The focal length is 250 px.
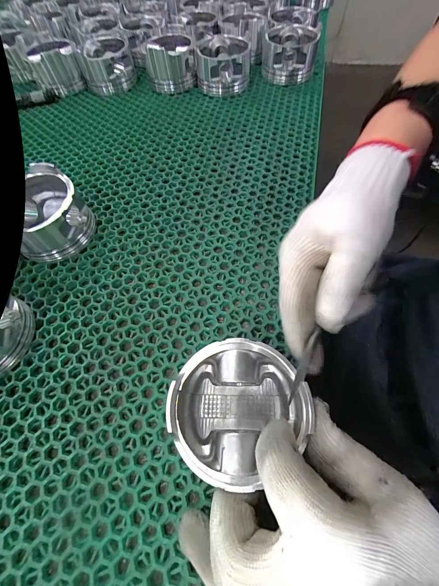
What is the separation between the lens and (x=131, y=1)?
461 mm

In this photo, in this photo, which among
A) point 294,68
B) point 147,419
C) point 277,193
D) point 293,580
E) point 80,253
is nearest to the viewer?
point 293,580

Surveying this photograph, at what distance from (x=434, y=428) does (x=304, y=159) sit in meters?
0.292

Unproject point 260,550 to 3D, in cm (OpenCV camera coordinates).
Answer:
(1.8, 11.0, 10.9)

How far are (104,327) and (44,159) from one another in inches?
10.24

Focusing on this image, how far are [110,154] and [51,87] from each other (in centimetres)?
19.1

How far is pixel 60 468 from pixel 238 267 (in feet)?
0.674

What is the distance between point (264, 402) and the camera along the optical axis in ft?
0.587

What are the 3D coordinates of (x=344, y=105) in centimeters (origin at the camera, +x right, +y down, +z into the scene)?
(45.2, -67.9, 91.9)

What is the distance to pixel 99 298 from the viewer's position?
23.3 centimetres

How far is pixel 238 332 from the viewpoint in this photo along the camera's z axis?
0.213m

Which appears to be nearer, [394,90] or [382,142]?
[382,142]

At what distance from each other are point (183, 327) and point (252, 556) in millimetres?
146

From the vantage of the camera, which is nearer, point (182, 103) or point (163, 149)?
point (163, 149)

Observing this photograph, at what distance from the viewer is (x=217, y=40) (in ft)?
1.166

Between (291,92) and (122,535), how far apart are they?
0.517 metres

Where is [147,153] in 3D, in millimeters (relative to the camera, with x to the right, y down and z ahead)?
(-90, -175, 319)

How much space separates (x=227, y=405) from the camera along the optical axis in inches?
7.10

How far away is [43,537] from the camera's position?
157 millimetres

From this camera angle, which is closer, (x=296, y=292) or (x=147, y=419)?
(x=296, y=292)

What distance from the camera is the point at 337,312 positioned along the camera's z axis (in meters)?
0.157

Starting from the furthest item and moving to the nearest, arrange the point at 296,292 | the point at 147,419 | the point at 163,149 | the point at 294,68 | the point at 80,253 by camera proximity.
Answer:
the point at 294,68, the point at 163,149, the point at 80,253, the point at 147,419, the point at 296,292

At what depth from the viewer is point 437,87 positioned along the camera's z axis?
0.184 meters
